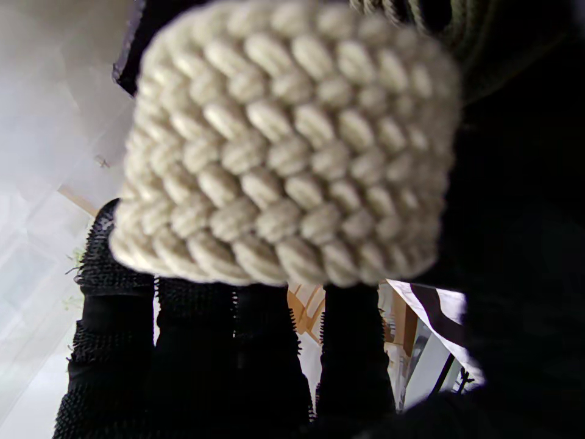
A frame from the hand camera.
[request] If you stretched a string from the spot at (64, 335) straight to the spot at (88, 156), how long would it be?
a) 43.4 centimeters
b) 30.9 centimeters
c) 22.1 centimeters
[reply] c
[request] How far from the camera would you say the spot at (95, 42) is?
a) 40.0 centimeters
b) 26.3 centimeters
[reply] a
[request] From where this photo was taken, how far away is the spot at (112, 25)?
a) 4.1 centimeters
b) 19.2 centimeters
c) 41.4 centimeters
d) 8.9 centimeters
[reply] c
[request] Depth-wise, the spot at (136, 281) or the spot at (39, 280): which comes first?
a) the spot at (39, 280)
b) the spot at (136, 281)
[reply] b
